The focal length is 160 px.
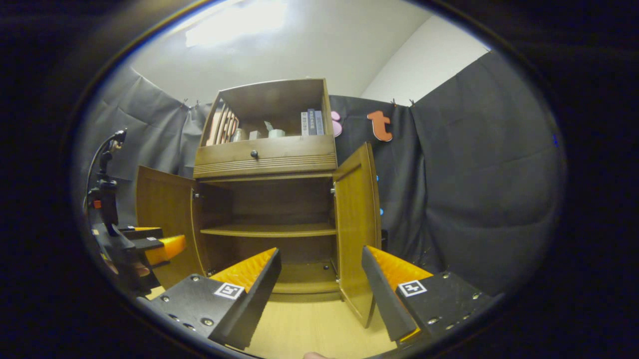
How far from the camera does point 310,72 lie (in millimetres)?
1692

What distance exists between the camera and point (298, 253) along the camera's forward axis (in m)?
0.84

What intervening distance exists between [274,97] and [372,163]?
2.472 feet

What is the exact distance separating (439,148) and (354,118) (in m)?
0.66

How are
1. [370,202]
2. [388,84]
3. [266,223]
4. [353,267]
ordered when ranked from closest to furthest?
[370,202] < [353,267] < [266,223] < [388,84]

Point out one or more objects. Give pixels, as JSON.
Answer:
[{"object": "white ceiling", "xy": [309, 45]}]

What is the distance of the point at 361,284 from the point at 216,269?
1.913 ft

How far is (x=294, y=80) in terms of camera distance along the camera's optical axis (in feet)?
2.03

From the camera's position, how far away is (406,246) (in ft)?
2.96

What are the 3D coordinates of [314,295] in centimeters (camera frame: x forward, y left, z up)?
(53.4, 2.5, -55.2)

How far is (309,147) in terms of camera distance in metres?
0.53

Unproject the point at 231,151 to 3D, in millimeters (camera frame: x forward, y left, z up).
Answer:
(492, 315, 127)

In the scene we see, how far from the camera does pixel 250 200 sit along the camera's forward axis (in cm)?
78.3

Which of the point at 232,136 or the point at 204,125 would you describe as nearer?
the point at 204,125

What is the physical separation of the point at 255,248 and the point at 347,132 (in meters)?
0.99

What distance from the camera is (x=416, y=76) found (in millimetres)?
1049

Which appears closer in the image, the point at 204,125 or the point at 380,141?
the point at 204,125

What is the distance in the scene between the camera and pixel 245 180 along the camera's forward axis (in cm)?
49.6
